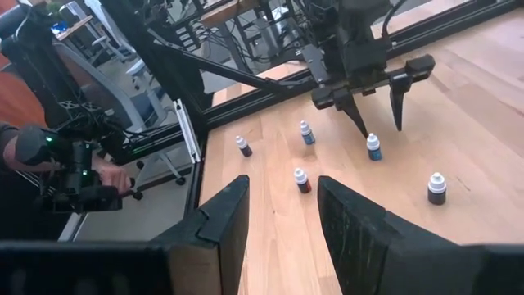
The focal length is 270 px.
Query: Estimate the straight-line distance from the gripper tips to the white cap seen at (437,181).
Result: approx. 27.9 centimetres
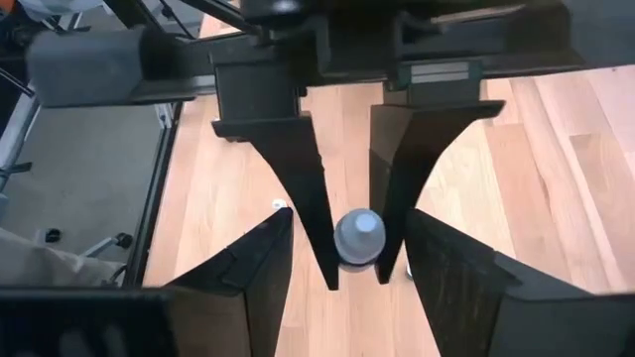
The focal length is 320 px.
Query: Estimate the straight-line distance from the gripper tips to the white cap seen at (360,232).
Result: approx. 0.8 centimetres
